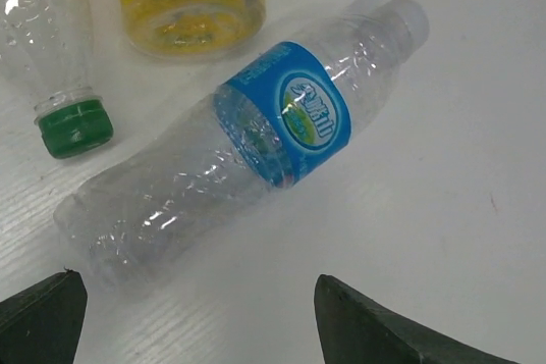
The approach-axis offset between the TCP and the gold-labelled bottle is 12.1 cm.
